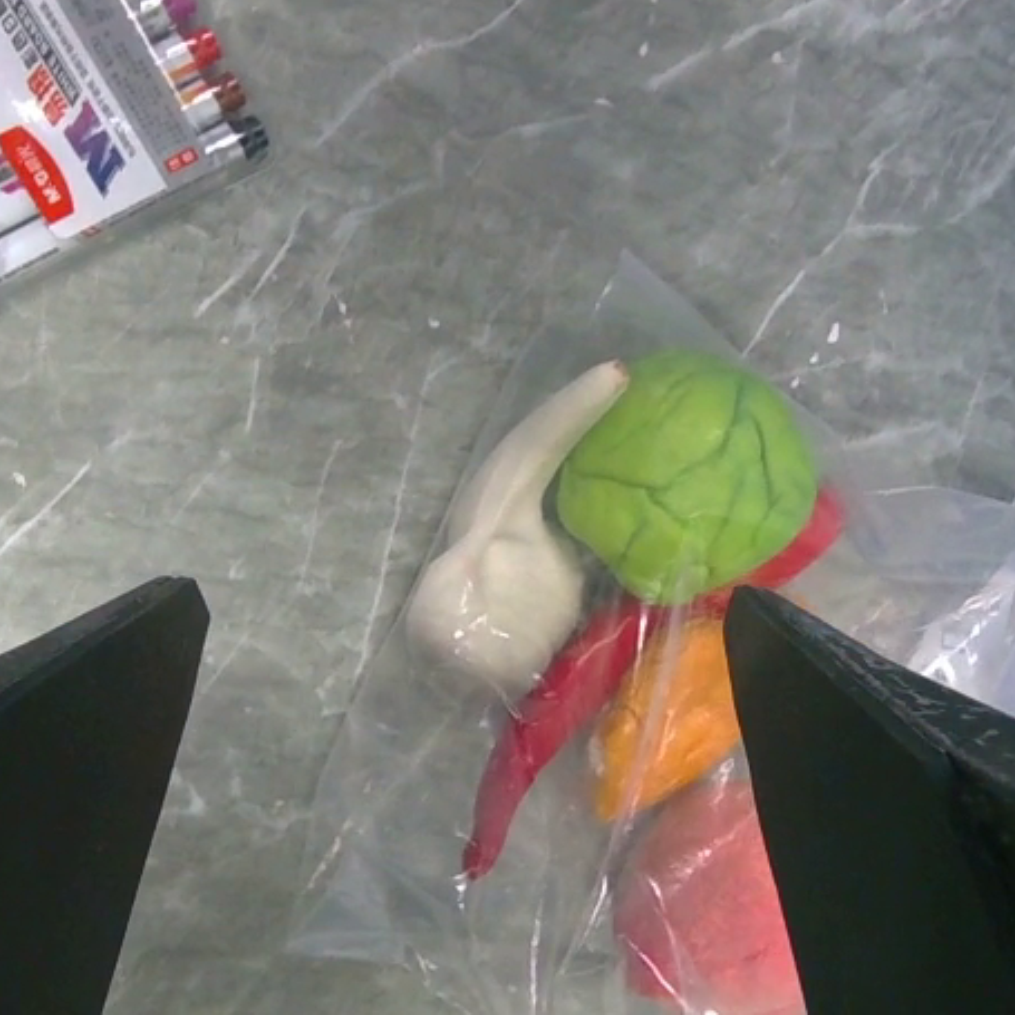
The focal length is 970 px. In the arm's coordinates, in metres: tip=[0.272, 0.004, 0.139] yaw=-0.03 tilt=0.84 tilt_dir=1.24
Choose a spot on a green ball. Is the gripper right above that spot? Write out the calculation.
Green ball: pixel (688, 474)
Going straight down, the gripper lands at: (333, 501)
Offset right in the picture: about 0.079 m
Offset up in the picture: about 0.011 m
Picture right, in the arm's axes = (cos(yaw), sin(yaw)) = (cos(-0.03), sin(-0.03)) = (1.000, -0.030)
Picture up, in the arm's axes = (-sin(yaw), cos(yaw)) = (0.030, 1.000)
Move = offset right * picture right + offset up * picture up = 0.079 * (1.000, -0.030) + 0.011 * (0.030, 1.000) = (0.079, 0.009) m
Goal = tip + move = (0.272, 0.004) + (0.079, 0.009) = (0.351, 0.013) m
Distance to move = sqrt(0.079^2 + 0.009^2) = 0.080 m
Lined up (within 0.02 m)? 0.080 >= 0.02, so no
